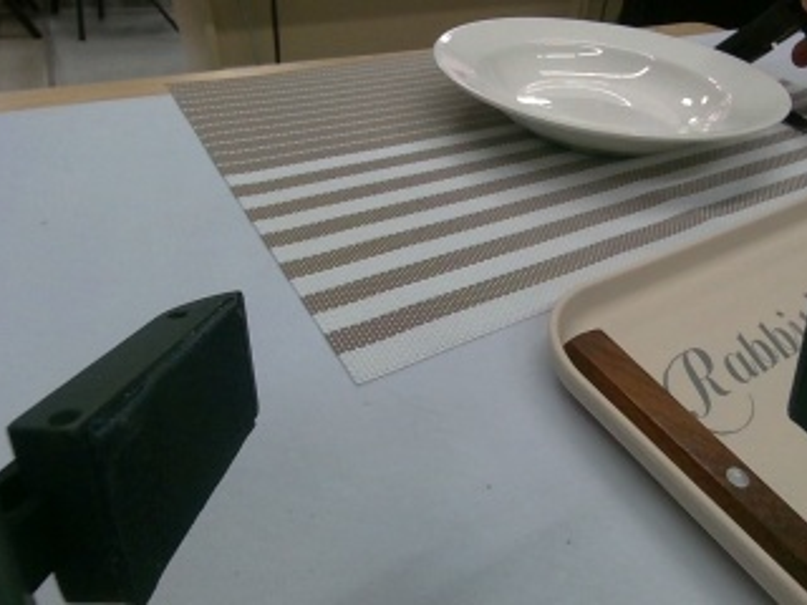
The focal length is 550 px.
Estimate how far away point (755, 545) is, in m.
0.128
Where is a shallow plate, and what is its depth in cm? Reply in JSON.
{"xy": [619, 89], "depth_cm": 38.8}
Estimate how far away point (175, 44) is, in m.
2.627
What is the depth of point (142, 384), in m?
0.064
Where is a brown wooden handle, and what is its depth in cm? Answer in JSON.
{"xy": [770, 523], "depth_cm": 13.3}
